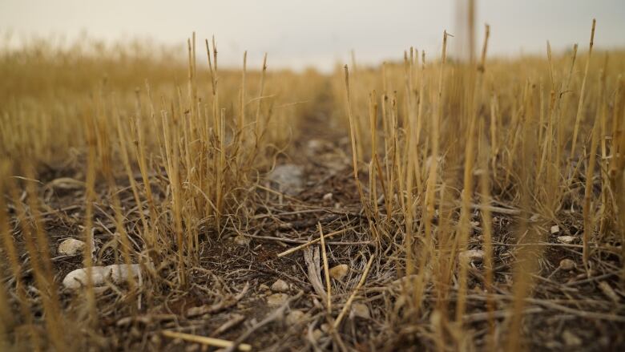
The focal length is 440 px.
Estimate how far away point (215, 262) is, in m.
0.545
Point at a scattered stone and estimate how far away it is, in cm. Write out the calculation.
Location: (101, 275)
Edges: (63, 281), (139, 269)
Span in the image = √((139 - 63)² + (281 - 269)²) = 77 px
Actual span ≈ 8.5 cm
Distance = focal length · actual span / span in the image = 440 · 8.5 / 77 = 48.6 cm
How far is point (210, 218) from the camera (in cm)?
58.8
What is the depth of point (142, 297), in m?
0.469
